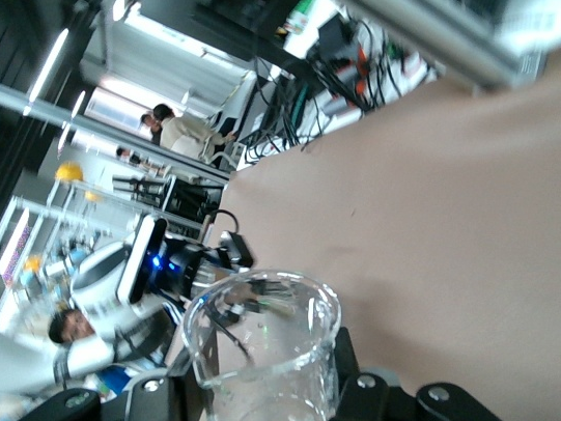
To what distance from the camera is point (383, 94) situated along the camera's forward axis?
643mm

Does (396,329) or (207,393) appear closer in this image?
(207,393)

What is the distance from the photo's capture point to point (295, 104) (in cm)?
100.8

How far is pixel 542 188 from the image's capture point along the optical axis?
325mm

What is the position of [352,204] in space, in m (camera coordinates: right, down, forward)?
(0.109, -0.009, 0.609)

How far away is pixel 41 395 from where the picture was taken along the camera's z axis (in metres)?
0.476

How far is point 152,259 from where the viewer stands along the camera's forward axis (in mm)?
392

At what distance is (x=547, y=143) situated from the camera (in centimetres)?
33.4

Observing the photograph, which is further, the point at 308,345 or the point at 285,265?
the point at 285,265

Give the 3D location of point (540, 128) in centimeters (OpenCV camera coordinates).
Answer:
(23.3, -7.4, 34.4)

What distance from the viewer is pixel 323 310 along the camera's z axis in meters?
0.146

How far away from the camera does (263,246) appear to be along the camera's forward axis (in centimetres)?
90.8

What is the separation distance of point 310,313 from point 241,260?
0.229m

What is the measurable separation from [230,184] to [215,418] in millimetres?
1328

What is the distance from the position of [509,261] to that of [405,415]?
0.277 meters

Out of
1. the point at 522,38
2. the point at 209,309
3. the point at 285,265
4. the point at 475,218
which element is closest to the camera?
the point at 209,309

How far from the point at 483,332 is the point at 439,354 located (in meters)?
0.053
